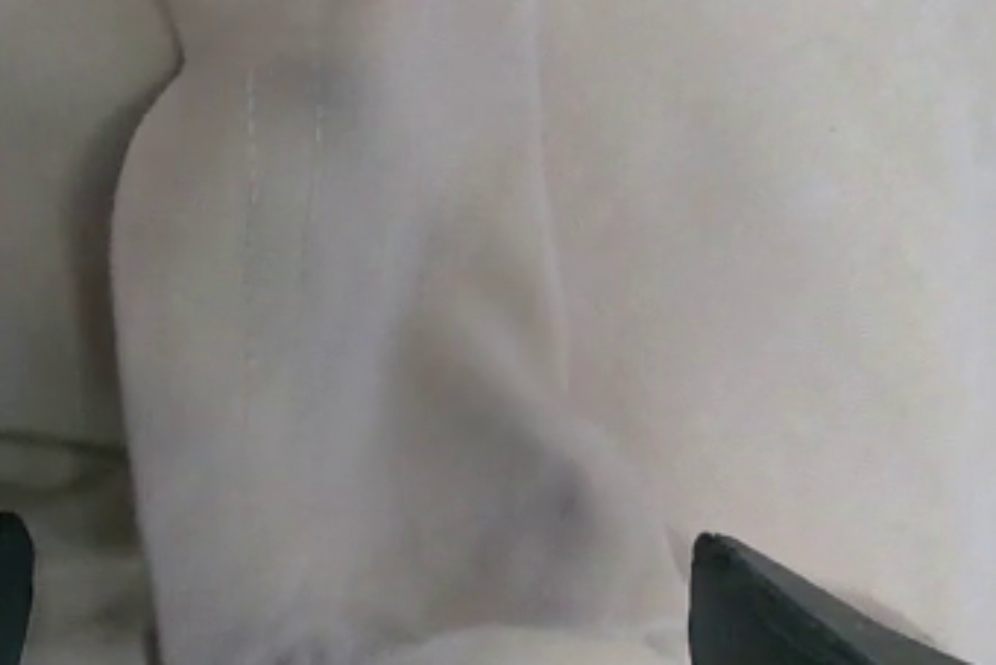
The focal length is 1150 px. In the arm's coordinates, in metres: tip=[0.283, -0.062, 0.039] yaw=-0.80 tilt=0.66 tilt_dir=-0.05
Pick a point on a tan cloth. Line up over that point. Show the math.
Tan cloth: at (798, 147)
Going straight down, the gripper lands at: (324, 521)
Offset right in the picture ≈ 0.097 m
Offset up in the picture ≈ 0.038 m
Picture right, in the arm's axes = (cos(yaw), sin(yaw)) = (cos(-0.80), sin(-0.80)) = (0.697, -0.717)
Picture up, in the arm's axes = (-sin(yaw), cos(yaw)) = (0.717, 0.697)
Move = offset right × picture right + offset up × picture up = 0.097 × (0.697, -0.717) + 0.038 × (0.717, 0.697) = (0.095, -0.043) m
Target = tip + move = (0.283, -0.062) + (0.095, -0.043) = (0.378, -0.105) m
Distance to move = √(0.095² + (-0.043)²) = 0.104 m
Lined up already (within 0.02 m)? 0.104 ≥ 0.02, so no
